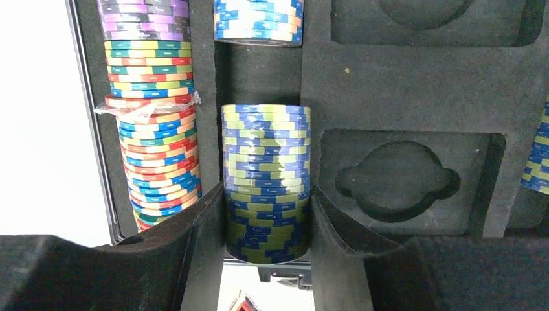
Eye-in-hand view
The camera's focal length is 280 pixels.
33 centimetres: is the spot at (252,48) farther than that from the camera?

No.

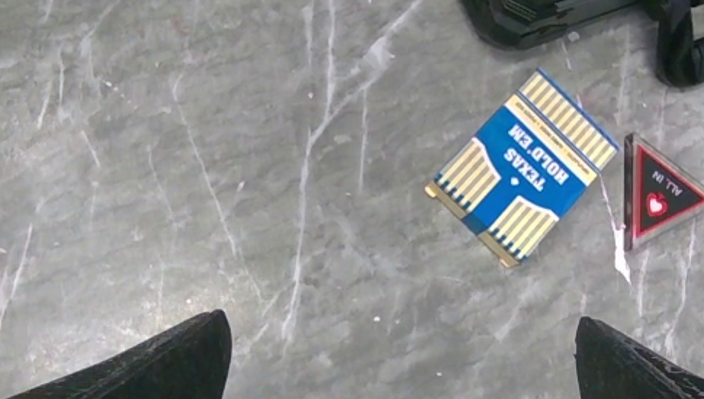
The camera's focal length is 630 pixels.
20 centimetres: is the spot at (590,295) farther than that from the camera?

Yes.

